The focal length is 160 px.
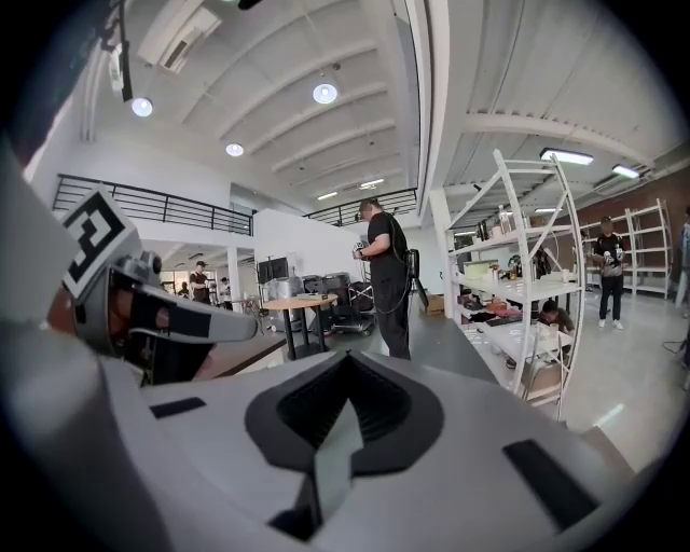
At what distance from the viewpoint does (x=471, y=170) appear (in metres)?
2.147

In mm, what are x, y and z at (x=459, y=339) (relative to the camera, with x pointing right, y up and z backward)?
(1419, -846, -1689)

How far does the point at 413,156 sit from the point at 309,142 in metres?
3.642

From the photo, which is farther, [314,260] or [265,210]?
[265,210]

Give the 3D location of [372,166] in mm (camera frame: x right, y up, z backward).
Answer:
(1145, 4375, -6109)

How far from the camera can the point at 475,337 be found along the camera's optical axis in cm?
178.0

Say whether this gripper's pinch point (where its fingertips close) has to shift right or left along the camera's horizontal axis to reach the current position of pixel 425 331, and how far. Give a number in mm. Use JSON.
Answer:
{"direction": "right", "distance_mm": 1171}

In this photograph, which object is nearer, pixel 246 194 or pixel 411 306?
pixel 411 306

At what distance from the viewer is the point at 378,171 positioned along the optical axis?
21.359ft

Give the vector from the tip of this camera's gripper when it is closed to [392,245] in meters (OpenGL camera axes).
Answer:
(0.389, 0.258, -1.157)

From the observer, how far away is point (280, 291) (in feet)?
9.511

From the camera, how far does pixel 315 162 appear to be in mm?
5615

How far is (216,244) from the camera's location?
421.1cm

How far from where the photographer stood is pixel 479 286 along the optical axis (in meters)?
1.357

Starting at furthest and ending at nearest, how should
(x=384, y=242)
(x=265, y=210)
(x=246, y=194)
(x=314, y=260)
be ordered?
1. (x=246, y=194)
2. (x=265, y=210)
3. (x=314, y=260)
4. (x=384, y=242)

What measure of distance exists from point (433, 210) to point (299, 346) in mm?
3125

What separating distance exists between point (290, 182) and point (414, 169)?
538.7 cm

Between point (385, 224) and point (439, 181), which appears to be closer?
point (385, 224)

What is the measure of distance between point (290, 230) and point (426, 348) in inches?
175.07

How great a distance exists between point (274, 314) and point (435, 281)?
513.7 centimetres

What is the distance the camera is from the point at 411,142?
4.168 m

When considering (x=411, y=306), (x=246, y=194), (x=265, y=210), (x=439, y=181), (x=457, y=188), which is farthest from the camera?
(x=246, y=194)

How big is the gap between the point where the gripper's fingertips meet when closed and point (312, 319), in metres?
2.783

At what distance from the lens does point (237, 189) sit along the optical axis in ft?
18.057

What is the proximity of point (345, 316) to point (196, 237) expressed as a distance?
4712mm

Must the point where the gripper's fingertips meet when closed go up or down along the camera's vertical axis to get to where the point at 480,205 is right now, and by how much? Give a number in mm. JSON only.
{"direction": "up", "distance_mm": 713}

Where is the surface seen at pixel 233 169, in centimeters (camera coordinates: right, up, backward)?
(-393.5, 356.3, -453.2)
